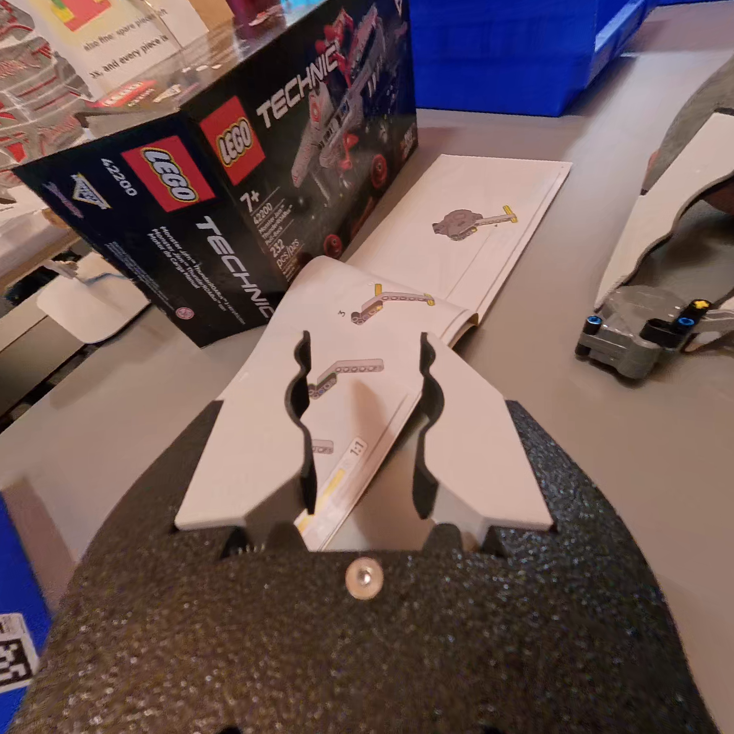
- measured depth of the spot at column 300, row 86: 19 centimeters
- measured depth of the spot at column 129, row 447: 22 centimeters
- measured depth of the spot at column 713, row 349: 17 centimeters
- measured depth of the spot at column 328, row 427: 19 centimeters
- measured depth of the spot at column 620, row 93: 32 centimeters
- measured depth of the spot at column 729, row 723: 11 centimeters
